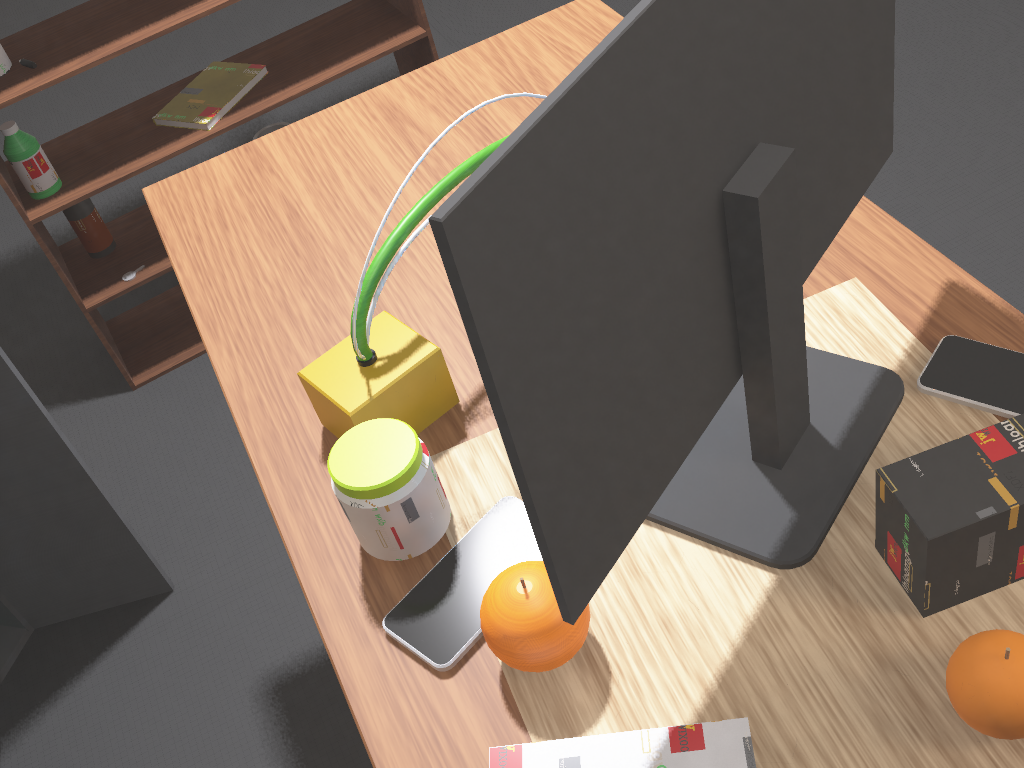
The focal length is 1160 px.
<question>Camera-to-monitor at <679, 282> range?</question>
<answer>Maybe 73.5 cm.</answer>
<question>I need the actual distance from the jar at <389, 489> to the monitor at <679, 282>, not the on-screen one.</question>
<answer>Around 29.3 cm.</answer>
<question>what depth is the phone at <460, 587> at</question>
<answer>Roughly 91.0 cm from the viewpoint.</answer>
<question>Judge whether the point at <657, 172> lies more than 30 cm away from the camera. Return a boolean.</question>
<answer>true</answer>
